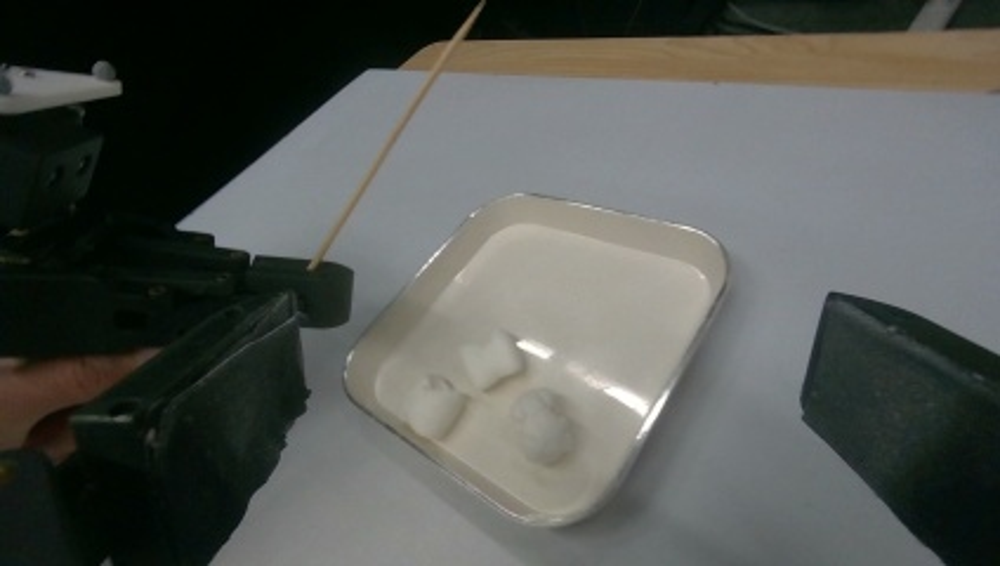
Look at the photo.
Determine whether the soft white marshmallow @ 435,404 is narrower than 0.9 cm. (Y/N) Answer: N
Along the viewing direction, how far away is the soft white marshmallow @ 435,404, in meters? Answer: About 0.228 m
